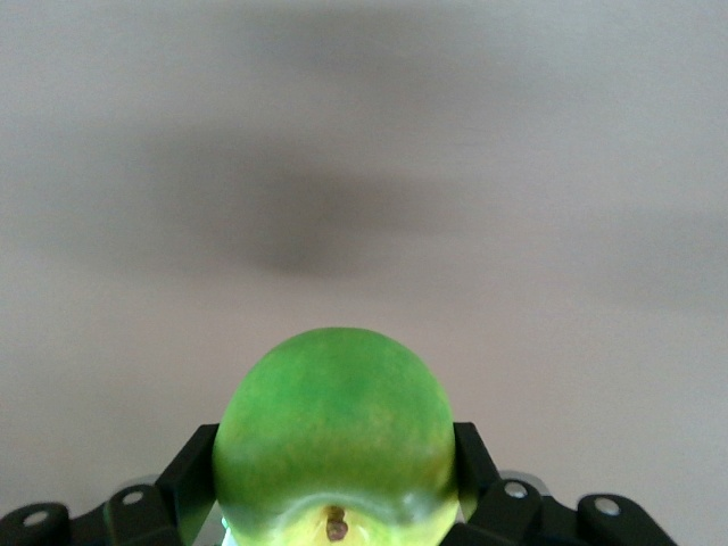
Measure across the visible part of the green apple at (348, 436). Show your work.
Actual size ~ 7.0 cm
Edge pixels: (216, 436), (453, 436)
Size in pixels = 453 - 216 = 237 px
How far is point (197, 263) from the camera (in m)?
0.398
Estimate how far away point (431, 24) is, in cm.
27.0
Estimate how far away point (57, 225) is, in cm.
39.7
